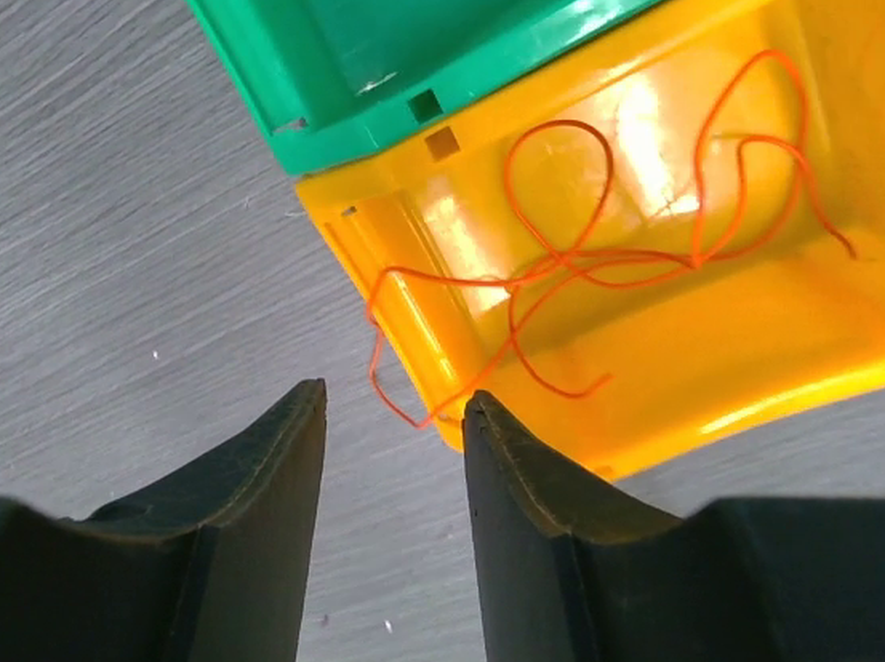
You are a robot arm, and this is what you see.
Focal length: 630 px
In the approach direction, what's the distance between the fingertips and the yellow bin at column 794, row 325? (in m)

0.055 meters

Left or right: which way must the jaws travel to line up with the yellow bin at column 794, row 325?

right

